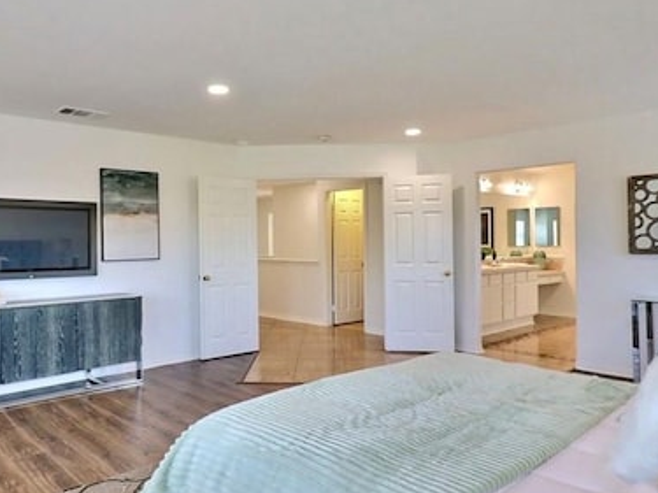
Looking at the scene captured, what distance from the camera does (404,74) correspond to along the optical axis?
367 centimetres

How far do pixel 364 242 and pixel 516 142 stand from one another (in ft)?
9.07

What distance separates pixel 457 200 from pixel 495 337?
2050 millimetres

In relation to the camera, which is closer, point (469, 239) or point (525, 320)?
point (469, 239)

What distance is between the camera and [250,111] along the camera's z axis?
4508mm

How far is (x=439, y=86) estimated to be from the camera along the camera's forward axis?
13.1 feet

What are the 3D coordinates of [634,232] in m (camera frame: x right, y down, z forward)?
(2.61, -0.12, 5.05)

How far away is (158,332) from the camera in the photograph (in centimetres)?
545

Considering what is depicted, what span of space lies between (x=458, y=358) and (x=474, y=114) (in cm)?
269

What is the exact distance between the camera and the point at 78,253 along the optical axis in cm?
484

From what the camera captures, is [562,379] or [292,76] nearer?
[562,379]

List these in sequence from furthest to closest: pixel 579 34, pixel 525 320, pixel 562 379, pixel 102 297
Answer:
pixel 525 320
pixel 102 297
pixel 579 34
pixel 562 379

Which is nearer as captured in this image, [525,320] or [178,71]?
[178,71]

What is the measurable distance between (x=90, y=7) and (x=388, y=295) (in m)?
4.51

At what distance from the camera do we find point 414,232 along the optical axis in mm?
6188

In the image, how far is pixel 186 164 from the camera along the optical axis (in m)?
5.71

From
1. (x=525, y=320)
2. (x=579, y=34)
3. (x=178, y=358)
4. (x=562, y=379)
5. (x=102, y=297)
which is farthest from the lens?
(x=525, y=320)

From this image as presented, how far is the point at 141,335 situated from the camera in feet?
16.2

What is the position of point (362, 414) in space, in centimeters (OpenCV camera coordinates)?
(11, 61, 200)

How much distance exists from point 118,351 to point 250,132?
240 cm

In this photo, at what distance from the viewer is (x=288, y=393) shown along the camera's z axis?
2.27 metres

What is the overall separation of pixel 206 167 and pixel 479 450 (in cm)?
476

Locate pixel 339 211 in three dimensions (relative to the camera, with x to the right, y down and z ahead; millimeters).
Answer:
(129, -520, 8282)
